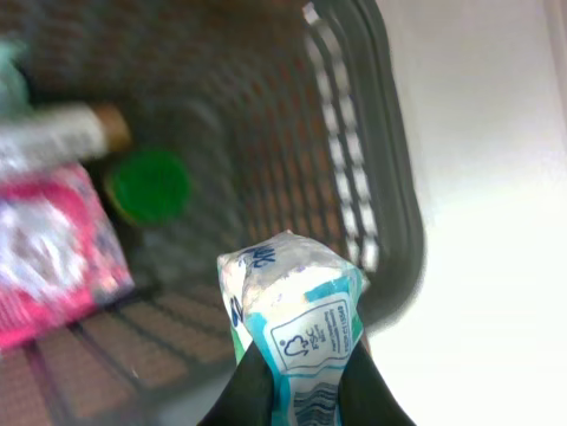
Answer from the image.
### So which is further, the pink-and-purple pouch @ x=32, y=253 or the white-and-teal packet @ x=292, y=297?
The pink-and-purple pouch.

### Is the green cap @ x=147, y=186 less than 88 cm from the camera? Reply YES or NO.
YES.

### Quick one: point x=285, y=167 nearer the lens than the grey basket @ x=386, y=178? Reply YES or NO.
NO.

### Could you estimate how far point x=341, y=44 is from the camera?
Around 35.8 cm.

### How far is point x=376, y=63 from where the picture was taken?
Around 34.1 cm.

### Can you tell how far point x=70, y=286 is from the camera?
Around 34.2 cm.

